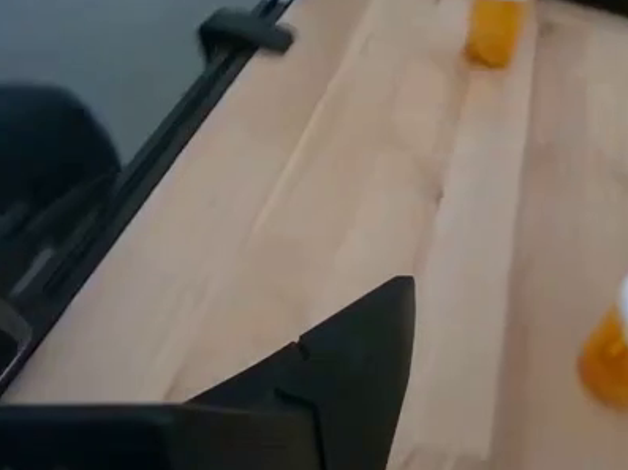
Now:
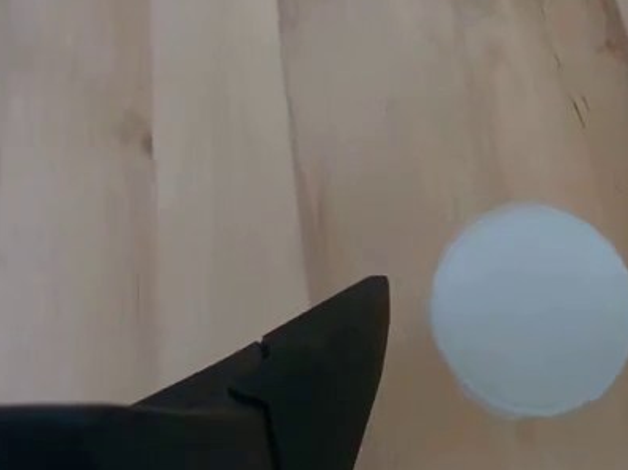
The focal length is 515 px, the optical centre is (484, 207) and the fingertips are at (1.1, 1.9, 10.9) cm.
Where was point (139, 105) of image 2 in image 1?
[439, 178]
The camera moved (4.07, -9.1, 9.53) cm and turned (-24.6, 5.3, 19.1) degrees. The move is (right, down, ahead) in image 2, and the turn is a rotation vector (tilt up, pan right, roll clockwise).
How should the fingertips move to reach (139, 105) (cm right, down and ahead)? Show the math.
Match in image 1: (439, 178)
Lens distortion: small
Without the rotation = (439, 178) rotated by (24.6, -5.3, -19.1) degrees = (334, -34)
Disparity in x = 334 - 139 = 195 px
Pixels from centre = 334 - 484 = -150 px
Depth = (focal length × move right - pixels from centre × move ahead) / disparity = (515 × 4.07 - (-150) × 9.53) / 195 = (2096.05 - (-1429.5)) / 195 = 3525.55 / 195 = 18.1 cm
Right of the camera = (x - centre x) × depth / focal length = (139 - 484) × 18.1 / 515 = -12.1 cm
Down from the camera = (y - centre y) × depth / focal length = (105 - 207) × 18.1 / 515 = -3.6 cm
From the fingertips = (right, down, depth) - fingertips = (-12.1, -3.6, 18.1) - (1.1, 1.9, 10.9) = (-13.2, -5.5, 7.2) cm
Between the fingers? no
